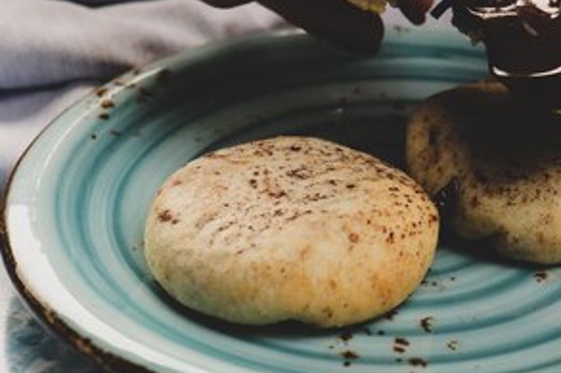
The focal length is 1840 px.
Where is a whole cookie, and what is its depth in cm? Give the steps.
Location: (290, 234)
Opposite edges: (148, 234), (435, 234)
Size in pixels = 435 - 148 = 287 px
True size ≈ 7.0 cm
Depth = focal length · true size / size in pixels = 1840 · 7.0 / 287 = 44.9 cm
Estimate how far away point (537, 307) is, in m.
0.458
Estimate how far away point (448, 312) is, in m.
0.455
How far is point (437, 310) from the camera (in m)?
0.456
